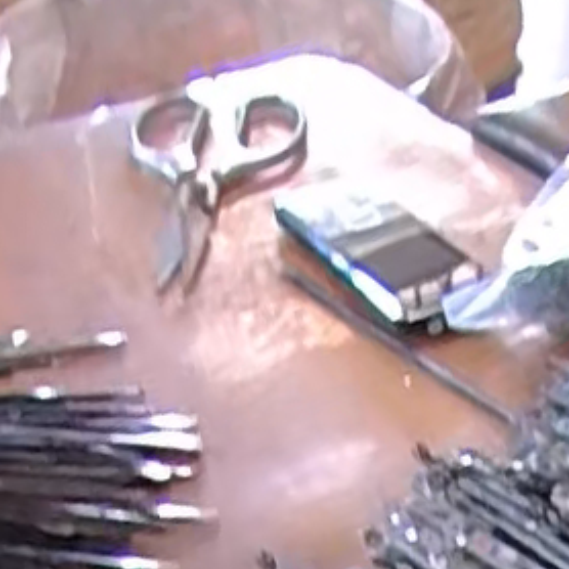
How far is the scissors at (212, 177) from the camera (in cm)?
63.9
